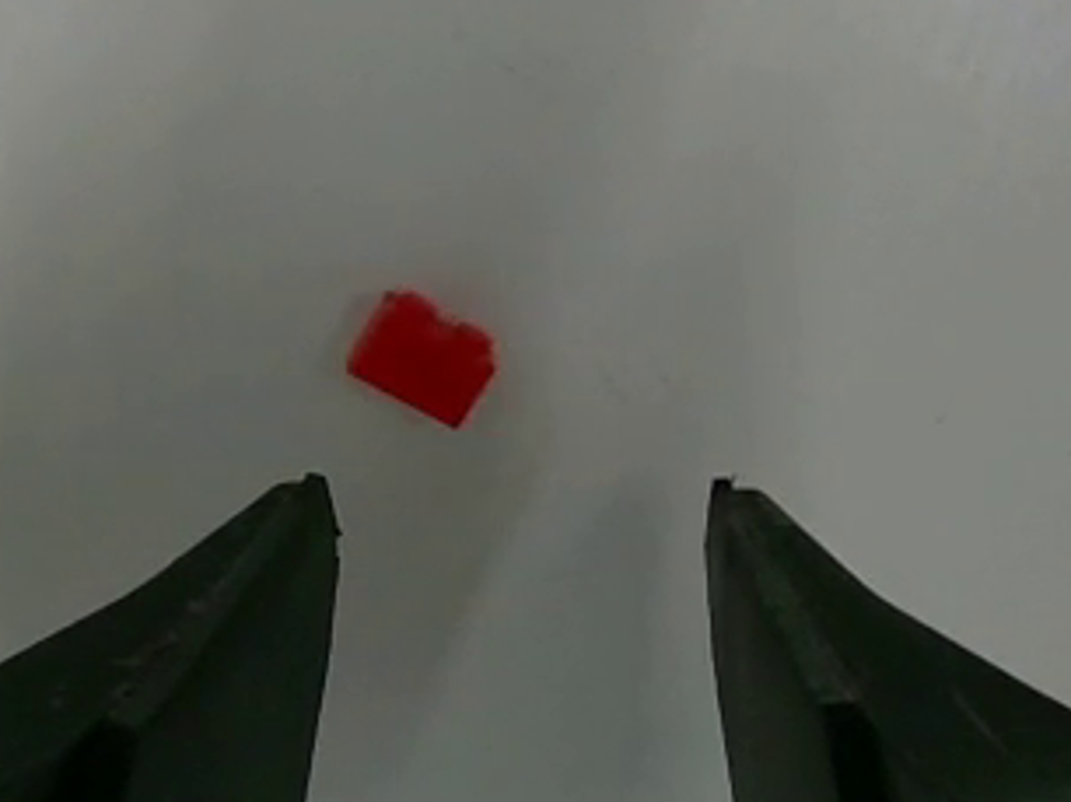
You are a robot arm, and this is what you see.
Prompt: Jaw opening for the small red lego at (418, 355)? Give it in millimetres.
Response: That'd be about 17 millimeters.

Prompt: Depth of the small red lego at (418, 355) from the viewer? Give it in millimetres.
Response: Somewhere near 172 millimeters.

